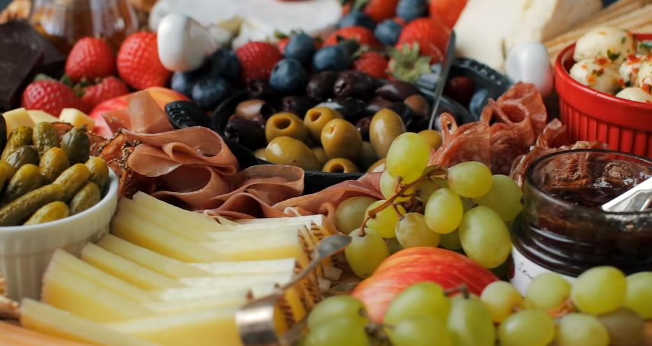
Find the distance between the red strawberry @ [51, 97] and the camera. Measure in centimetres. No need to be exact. It's roughly 57 cm from the lens.
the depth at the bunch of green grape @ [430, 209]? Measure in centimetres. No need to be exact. I'd say 38 cm.
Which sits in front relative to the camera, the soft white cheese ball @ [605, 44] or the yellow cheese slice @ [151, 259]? It's the yellow cheese slice.
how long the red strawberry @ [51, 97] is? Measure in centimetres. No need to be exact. I'd put the red strawberry @ [51, 97] at 4 cm.
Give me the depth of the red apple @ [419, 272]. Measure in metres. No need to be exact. The depth is 0.36 m.
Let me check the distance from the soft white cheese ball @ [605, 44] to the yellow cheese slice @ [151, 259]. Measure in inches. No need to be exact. About 10 in, straight-line.
